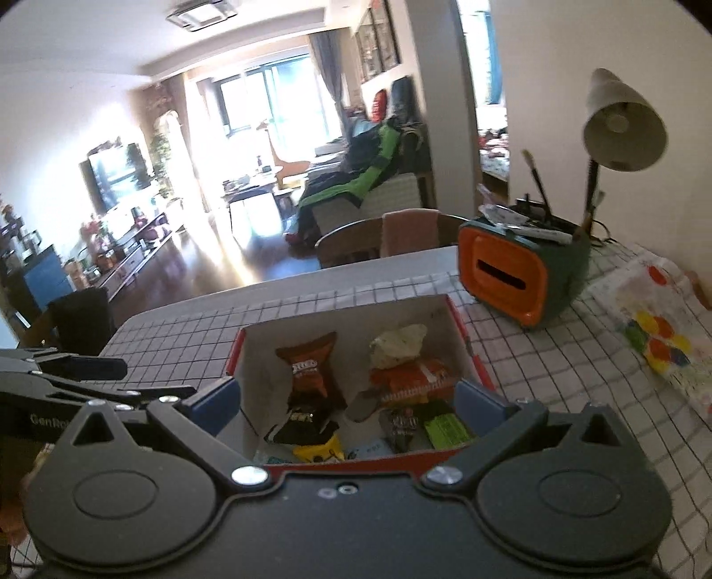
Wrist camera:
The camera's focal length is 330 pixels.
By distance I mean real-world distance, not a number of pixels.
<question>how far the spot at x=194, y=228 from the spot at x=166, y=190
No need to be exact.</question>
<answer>28 inches</answer>
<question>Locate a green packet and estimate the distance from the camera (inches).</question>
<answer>x=445, y=428, 14 inches</answer>
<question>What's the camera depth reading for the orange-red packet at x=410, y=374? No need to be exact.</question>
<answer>15 inches</answer>
